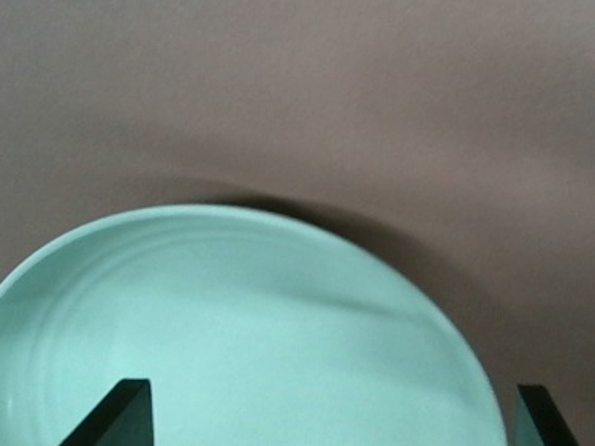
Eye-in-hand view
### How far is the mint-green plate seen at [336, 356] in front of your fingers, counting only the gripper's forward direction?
6.0 cm

